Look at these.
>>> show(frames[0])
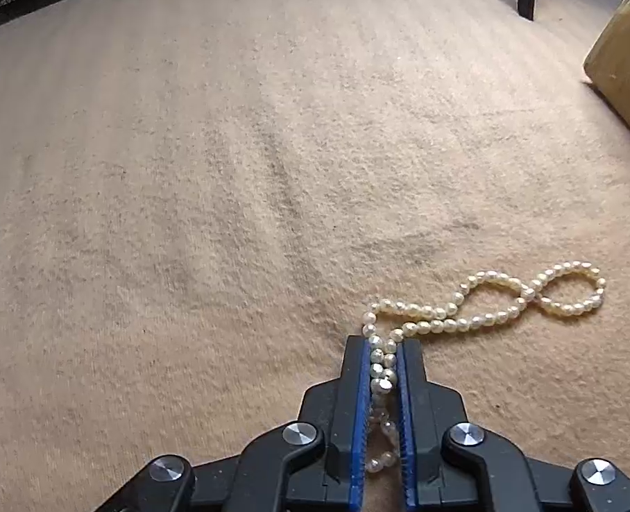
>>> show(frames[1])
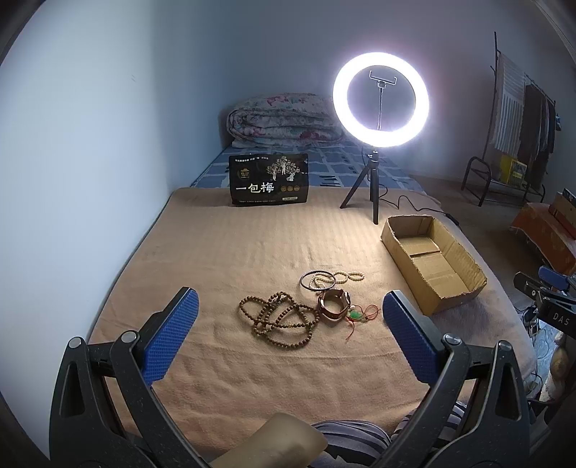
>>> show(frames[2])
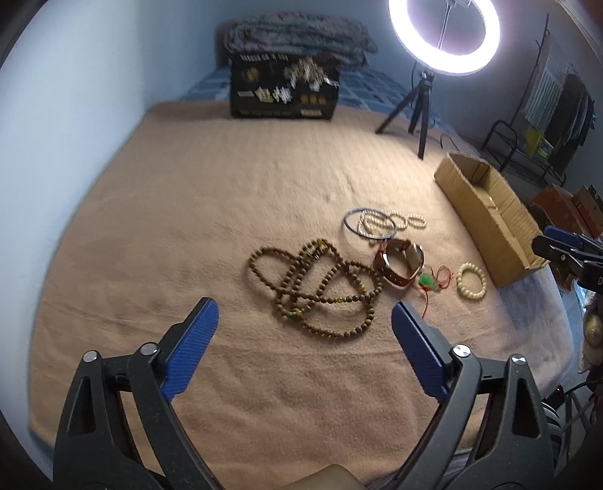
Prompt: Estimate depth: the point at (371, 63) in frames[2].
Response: 1.26 m

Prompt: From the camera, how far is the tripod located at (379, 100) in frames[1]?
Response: 0.46 m

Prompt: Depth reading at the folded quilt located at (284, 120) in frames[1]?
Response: 1.18 m

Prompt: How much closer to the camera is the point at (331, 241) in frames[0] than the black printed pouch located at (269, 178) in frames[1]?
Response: 0.49 m

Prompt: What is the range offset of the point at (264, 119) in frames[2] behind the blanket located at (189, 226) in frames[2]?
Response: 0.19 m

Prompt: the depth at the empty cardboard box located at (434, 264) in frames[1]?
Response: 0.45 m

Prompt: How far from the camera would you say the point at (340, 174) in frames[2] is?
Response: 0.35 m

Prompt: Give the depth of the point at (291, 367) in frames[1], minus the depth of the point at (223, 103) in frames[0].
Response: 0.11 m

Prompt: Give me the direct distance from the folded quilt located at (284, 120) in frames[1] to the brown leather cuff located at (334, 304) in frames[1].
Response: 1.11 m

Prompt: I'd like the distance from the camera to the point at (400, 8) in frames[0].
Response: 0.23 m

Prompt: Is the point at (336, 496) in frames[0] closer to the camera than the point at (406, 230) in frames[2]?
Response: yes

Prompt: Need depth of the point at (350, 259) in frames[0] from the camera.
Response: 0.14 m

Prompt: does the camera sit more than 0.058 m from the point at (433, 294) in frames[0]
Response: yes

